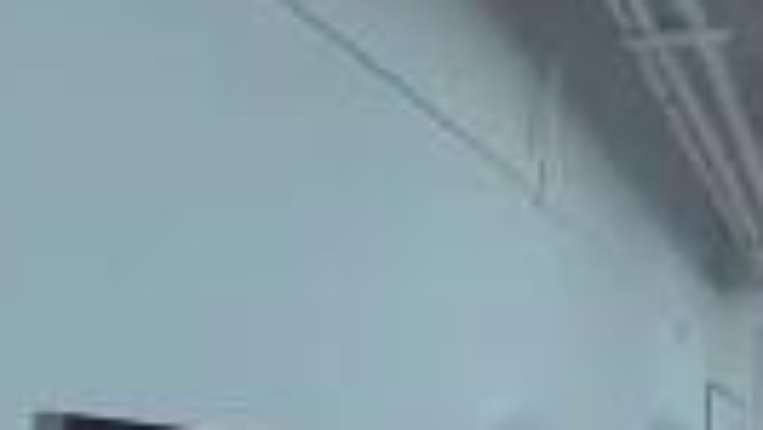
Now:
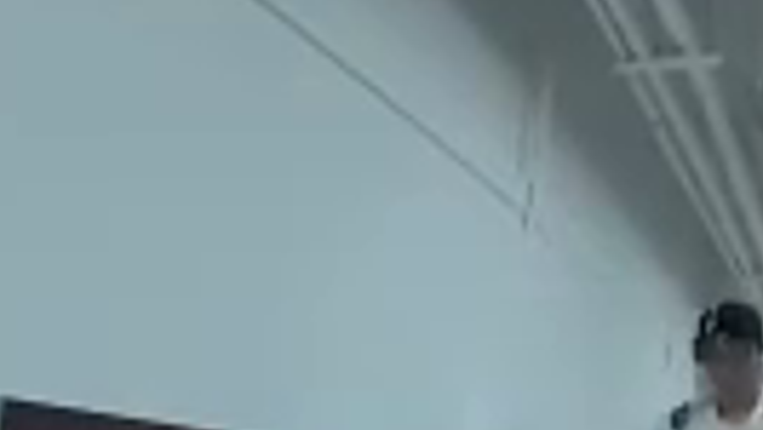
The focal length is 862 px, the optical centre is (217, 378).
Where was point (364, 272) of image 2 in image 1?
[382, 260]
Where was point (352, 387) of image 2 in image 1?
[376, 377]
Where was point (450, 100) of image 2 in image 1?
[460, 83]
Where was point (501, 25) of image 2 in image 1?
[509, 6]
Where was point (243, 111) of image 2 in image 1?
[257, 102]
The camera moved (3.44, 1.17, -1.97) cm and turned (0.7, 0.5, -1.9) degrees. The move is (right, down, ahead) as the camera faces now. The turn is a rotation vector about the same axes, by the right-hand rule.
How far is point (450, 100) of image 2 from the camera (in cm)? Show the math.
In image 1: (460, 83)
Lens distortion: too large to triangulate
Estimated depth ≈ 257.1 cm
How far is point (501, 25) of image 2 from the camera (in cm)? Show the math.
In image 1: (509, 6)
Lens distortion: too large to triangulate
Estimated depth ≈ 283.1 cm
